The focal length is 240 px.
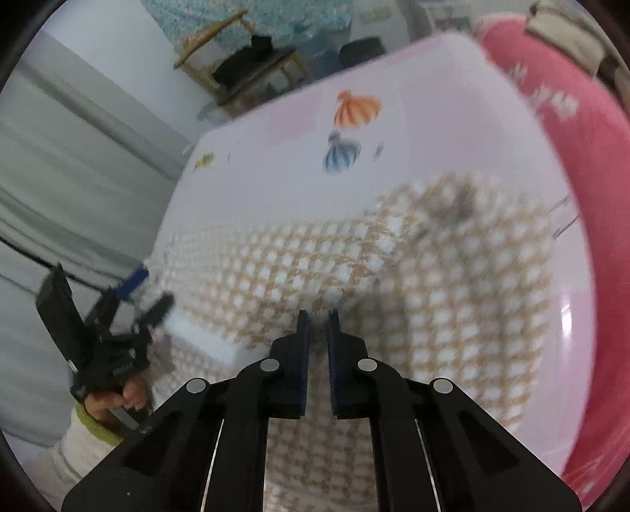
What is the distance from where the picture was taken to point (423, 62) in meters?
0.195

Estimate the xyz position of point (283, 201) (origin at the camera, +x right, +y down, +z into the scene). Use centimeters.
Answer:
(-3.3, -5.2, 21.0)

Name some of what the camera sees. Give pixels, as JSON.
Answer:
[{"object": "garment", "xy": [432, 284]}]

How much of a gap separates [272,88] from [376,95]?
131.2cm

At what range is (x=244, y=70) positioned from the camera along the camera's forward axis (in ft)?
2.349

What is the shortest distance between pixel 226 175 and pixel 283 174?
0.336 ft

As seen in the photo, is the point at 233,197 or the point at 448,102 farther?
the point at 233,197

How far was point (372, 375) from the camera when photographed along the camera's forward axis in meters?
0.073

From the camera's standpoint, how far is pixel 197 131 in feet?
3.706

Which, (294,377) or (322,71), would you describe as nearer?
(294,377)

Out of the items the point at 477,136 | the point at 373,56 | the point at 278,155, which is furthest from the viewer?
the point at 373,56

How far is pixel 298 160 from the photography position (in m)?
0.220

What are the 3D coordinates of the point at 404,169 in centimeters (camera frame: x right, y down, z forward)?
(6.0, -6.4, 15.8)

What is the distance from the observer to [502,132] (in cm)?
11.8

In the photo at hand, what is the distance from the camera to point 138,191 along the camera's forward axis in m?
1.014

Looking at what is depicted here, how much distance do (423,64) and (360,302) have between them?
0.274 metres

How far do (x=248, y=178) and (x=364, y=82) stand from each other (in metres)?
0.179

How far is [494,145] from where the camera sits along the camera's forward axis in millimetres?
120
